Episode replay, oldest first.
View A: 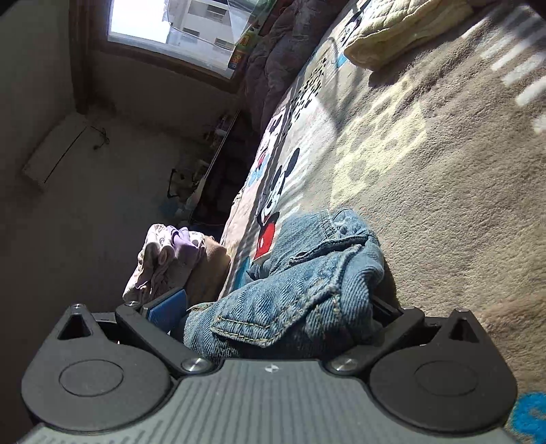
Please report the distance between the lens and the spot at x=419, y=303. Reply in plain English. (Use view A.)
The camera sees the spot at x=419, y=303 at a depth of 0.122 m.
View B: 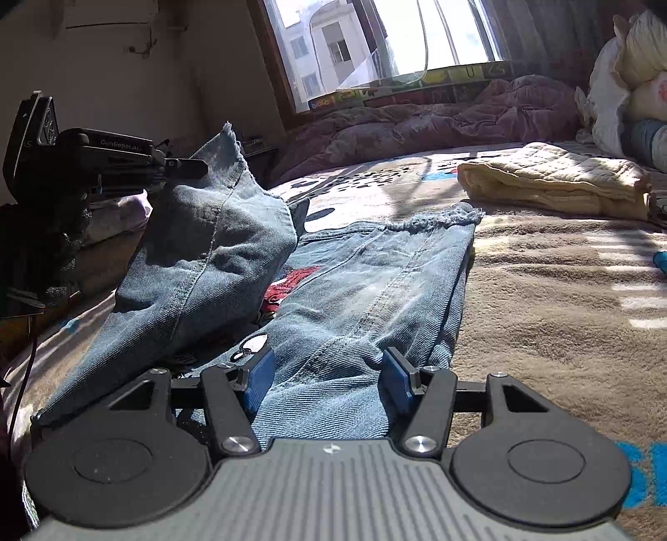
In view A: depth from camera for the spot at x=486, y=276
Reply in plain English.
The distance from the camera to the spot at x=486, y=276 comes out to 0.087 m.
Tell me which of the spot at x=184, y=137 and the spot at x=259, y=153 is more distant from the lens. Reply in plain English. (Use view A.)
Looking at the spot at x=184, y=137 and the spot at x=259, y=153, the one further back is the spot at x=184, y=137.
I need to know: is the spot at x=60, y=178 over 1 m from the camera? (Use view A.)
Yes.
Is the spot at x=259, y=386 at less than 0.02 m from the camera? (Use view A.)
No.
